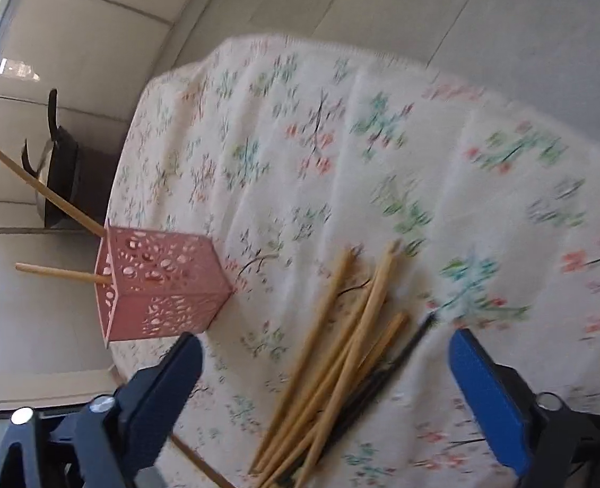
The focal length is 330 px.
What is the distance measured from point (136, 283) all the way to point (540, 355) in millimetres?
251

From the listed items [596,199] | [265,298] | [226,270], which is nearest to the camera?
[596,199]

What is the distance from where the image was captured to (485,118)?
143mm

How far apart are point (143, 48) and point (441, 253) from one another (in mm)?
1238

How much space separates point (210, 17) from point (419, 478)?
1.296 m

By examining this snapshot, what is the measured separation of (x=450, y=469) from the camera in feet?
0.456

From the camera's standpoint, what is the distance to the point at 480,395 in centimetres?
8.0

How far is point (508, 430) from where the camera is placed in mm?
61

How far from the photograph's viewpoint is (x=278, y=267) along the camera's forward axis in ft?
0.776

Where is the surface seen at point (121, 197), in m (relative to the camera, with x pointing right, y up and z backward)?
(-0.298, 0.077, -0.482)

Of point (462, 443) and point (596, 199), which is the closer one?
point (596, 199)

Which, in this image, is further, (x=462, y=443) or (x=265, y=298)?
(x=265, y=298)

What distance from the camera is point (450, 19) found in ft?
1.294

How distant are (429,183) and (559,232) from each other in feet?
0.243

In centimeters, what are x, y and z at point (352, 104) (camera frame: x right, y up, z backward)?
(3.3, 9.1, -19.8)

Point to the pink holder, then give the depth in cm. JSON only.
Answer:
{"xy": [156, 289], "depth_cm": 22.3}

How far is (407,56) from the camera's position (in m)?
0.450

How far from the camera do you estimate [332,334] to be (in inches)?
8.00
